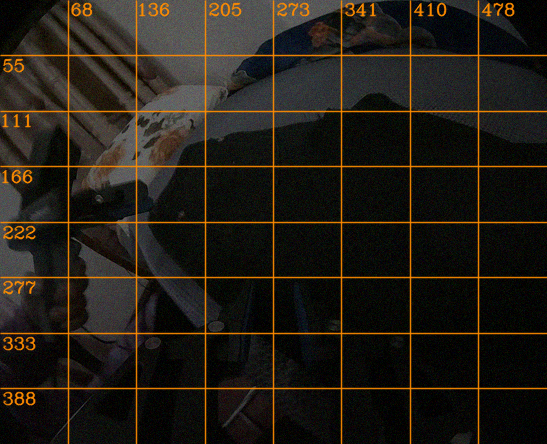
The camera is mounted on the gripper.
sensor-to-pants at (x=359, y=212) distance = 12.9 cm
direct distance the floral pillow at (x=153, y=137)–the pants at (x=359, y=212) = 71.8 cm
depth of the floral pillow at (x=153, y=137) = 58.5 cm
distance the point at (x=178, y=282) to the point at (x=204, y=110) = 64.4 cm
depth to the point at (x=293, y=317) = 11.9 cm
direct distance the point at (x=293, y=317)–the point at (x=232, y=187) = 14.2 cm
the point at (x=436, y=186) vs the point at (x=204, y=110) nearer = the point at (x=436, y=186)
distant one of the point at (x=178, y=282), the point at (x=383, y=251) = the point at (x=178, y=282)
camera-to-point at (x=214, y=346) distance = 7.0 cm
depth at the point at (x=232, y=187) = 20.8 cm
